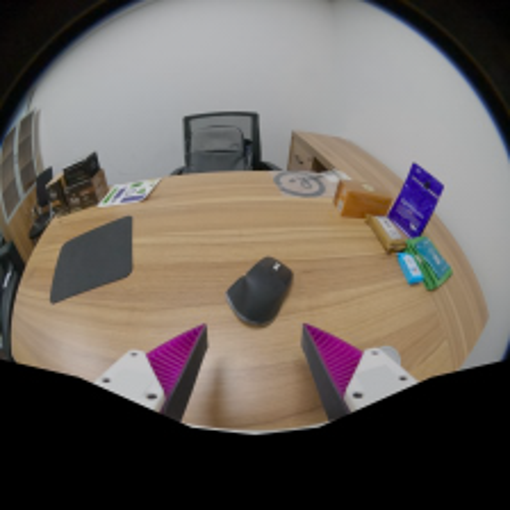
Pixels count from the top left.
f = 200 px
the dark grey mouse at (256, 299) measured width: 65 mm
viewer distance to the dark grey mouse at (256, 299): 264 mm
